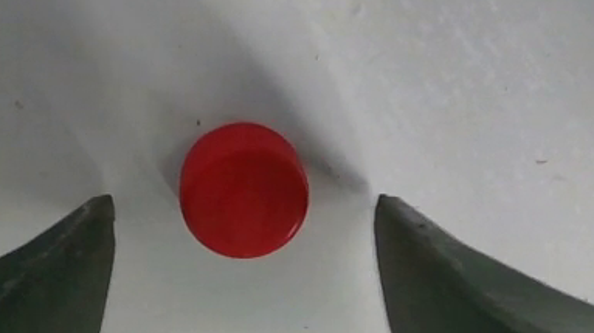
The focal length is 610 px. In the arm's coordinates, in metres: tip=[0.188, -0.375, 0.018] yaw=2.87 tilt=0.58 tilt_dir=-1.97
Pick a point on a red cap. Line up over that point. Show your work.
Red cap: pixel (244, 185)
Where the gripper would land: (244, 211)
Offset right in the image ≈ 0.000 m
Offset up in the image ≈ 0.009 m
Image right, in the arm's axes = (cos(yaw), sin(yaw)) = (cos(2.87), sin(2.87)) = (-0.963, 0.268)
Image up, in the arm's axes = (-sin(yaw), cos(yaw)) = (-0.268, -0.963)
Move = offset right · image right + offset up · image up = 0.000 · (-0.963, 0.268) + 0.009 · (-0.268, -0.963) = (-0.002, -0.009) m
Target = tip + move = (0.188, -0.375) + (-0.002, -0.009) = (0.186, -0.384) m
Distance to move = √((-0.002)² + (-0.009)²) = 0.009 m
Lined up before moving (within 0.02 m)? 0.009 < 0.02, so yes
